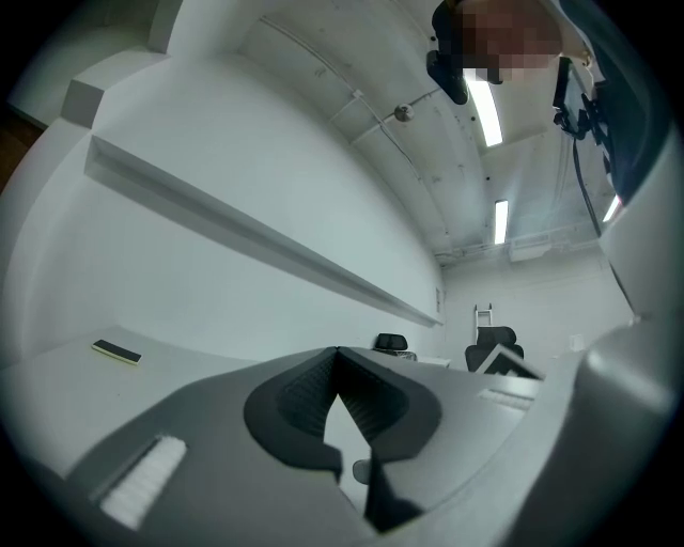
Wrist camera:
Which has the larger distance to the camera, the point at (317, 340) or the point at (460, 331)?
The point at (460, 331).
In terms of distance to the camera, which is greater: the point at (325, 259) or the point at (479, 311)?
The point at (479, 311).
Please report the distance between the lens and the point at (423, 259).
Roughly 2.71 m.
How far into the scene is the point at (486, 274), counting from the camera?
Roughly 2.95 m.
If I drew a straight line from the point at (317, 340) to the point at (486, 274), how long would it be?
Roughly 3.99 m.
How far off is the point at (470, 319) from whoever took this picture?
Roughly 2.96 m.
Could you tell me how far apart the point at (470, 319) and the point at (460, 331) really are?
Roughly 0.36 m.
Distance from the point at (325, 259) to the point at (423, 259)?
Roughly 2.28 m.
